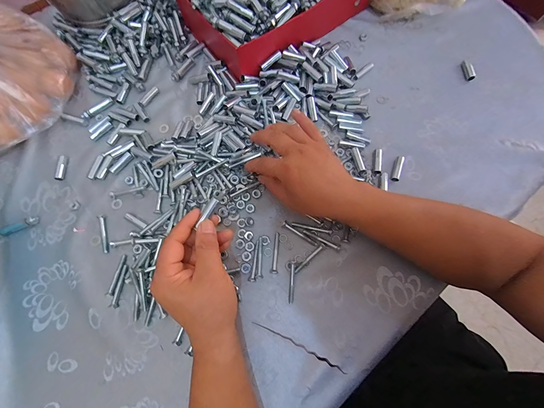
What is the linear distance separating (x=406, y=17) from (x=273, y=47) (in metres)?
0.27

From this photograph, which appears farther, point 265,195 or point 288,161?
point 265,195

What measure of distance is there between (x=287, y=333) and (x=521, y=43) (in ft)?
2.08

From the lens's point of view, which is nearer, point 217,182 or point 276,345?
point 276,345

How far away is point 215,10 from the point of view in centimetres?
39.5

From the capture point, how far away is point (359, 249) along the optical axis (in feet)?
1.16

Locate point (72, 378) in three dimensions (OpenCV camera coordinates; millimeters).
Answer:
(-247, 215, 315)

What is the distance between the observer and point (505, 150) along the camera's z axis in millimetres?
396

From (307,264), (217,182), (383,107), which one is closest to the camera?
(307,264)

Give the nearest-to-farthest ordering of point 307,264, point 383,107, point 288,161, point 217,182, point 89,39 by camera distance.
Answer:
point 288,161, point 307,264, point 217,182, point 383,107, point 89,39

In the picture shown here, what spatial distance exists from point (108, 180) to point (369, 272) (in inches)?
16.07

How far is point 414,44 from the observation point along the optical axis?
0.46 m

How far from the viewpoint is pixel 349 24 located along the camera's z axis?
1.574 feet

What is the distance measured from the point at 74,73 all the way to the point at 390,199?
555mm

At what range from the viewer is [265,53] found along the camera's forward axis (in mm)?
418

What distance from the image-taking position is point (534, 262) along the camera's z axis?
26.5 cm

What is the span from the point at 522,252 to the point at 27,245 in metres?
0.62

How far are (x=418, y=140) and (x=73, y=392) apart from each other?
0.59 meters

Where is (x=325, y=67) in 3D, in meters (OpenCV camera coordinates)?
(0.090, -0.229, 0.427)

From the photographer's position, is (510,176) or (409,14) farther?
(409,14)

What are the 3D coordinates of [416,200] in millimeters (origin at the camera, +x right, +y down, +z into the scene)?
(177, -4, 312)

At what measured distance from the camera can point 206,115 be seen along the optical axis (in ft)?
1.39

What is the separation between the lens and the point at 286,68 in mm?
428
